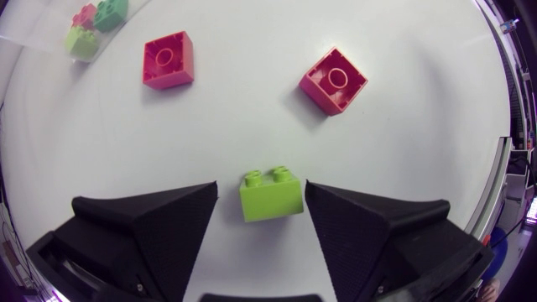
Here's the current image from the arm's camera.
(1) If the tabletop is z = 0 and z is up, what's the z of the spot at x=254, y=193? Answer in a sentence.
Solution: Its height is 36 mm.
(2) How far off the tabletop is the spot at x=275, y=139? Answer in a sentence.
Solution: It's 0 mm up.
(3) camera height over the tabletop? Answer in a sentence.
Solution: It's 125 mm up.
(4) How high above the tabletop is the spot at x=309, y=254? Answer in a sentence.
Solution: Its height is 0 mm.
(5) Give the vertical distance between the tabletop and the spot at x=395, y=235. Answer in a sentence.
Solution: Its height is 92 mm.
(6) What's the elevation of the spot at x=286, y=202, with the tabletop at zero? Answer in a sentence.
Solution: It's 37 mm up.
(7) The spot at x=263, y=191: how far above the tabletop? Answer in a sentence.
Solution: Its height is 36 mm.
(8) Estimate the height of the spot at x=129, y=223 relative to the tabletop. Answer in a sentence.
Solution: Its height is 87 mm.
